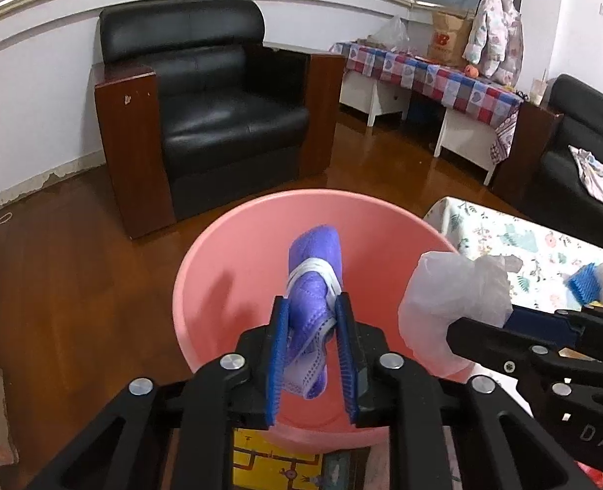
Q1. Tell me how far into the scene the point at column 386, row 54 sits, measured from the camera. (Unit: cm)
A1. 151.2 centimetres.

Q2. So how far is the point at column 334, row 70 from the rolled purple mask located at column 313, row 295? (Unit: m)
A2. 1.112 metres.

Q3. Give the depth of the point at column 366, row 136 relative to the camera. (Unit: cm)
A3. 176.9 centimetres.

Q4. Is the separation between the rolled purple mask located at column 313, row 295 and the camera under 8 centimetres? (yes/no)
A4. No.

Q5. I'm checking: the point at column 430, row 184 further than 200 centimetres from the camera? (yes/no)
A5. No.

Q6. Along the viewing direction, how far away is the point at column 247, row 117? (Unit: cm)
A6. 95.6 centimetres.

